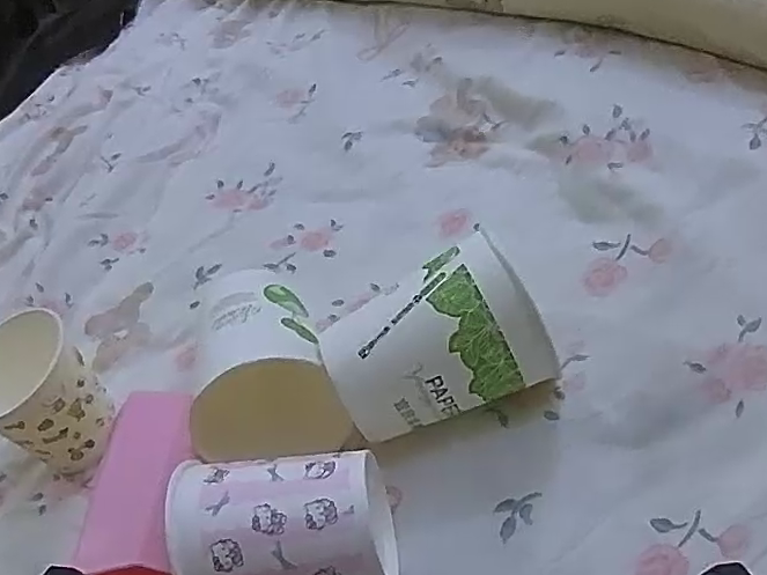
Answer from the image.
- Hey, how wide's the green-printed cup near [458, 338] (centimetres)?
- Around 5.6 centimetres.
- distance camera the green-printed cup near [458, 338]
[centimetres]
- Around 26.5 centimetres.
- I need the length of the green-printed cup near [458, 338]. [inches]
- Around 3.2 inches.
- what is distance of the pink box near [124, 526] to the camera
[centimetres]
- Around 25.8 centimetres.
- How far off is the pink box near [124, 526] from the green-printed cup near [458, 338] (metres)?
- Around 0.148 metres.
